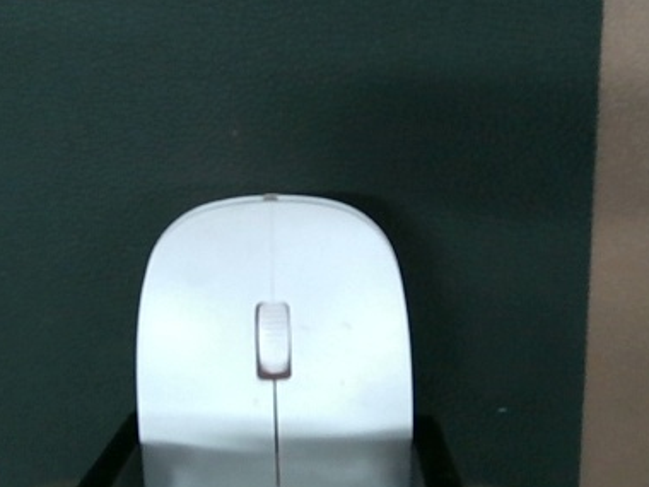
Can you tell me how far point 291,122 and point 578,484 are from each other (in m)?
0.118

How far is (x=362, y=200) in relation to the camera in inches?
6.28

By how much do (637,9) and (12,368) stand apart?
0.182 meters

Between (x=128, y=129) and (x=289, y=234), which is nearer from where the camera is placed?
(x=289, y=234)

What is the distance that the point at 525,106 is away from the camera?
0.494ft

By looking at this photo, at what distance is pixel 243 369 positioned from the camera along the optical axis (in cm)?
14.1

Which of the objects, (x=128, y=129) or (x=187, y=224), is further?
(x=128, y=129)

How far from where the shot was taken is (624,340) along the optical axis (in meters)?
0.163

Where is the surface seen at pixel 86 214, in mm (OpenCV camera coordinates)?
(-61, -8, 169)

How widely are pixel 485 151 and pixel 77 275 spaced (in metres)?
0.108

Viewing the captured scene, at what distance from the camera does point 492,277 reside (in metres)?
0.161

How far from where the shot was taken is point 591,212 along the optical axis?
0.155m

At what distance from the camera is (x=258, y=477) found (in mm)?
144

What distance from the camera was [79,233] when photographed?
0.170m

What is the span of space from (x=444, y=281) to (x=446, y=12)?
63 millimetres

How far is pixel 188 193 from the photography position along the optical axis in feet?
0.539

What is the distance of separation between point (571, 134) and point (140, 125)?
10.2 cm

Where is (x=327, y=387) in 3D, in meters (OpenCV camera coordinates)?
(0.001, 0.030, 0.141)

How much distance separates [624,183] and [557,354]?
1.75 inches

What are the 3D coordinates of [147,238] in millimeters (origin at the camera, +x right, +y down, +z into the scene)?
(-45, -1, 168)
